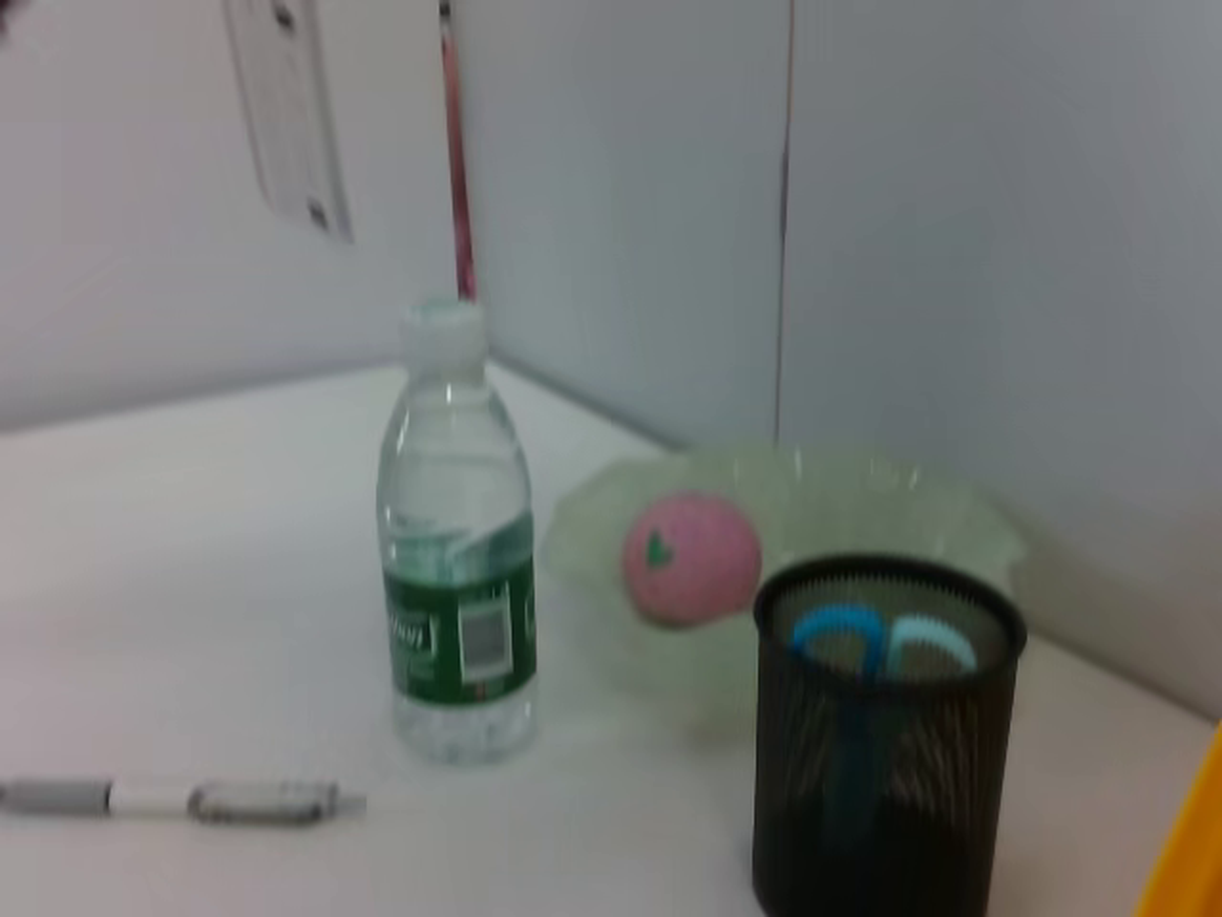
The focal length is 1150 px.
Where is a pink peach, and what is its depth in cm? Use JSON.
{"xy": [692, 560], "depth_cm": 53.7}
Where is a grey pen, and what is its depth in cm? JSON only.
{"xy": [182, 797], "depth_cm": 44.5}
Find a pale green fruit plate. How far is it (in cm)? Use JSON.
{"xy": [955, 514], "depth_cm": 56.5}
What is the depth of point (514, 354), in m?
0.973
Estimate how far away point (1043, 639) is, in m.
0.557
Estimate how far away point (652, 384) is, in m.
0.804
